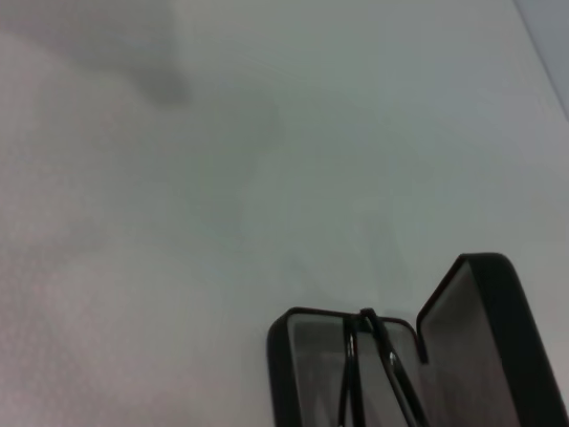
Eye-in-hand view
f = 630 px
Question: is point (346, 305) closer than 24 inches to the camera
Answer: Yes.

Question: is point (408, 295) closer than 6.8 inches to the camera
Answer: No.

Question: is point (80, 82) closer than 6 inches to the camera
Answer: No.

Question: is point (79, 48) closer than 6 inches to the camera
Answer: No.

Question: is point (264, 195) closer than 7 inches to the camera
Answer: No.

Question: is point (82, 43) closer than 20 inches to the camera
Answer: Yes.

